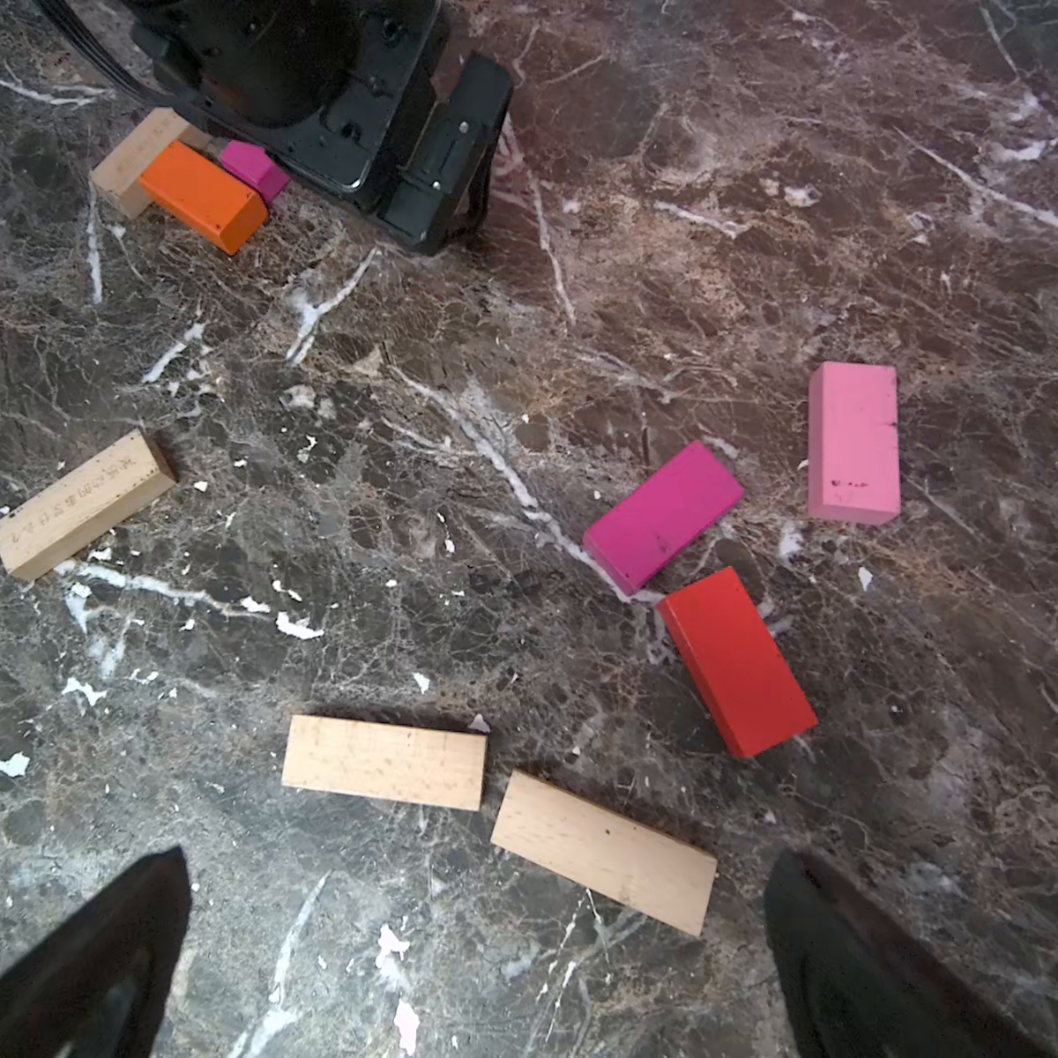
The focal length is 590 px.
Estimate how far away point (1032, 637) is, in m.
0.229
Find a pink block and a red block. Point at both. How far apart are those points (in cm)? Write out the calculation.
Pink block: at (688, 494), depth ≈ 23.9 cm
Red block: at (747, 685), depth ≈ 21.8 cm
Difference across the image ≈ 6.9 cm
Depth difference = 23.9 - 21.8 = 2.1 cm
Straight-line distance = √(difference across the image² + depth difference²) = √(6.9² + 2.1²) = 7.2 cm
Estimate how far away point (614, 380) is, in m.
0.271
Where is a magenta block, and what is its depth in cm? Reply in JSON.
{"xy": [242, 167], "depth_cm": 30.1}
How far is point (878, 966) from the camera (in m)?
0.070
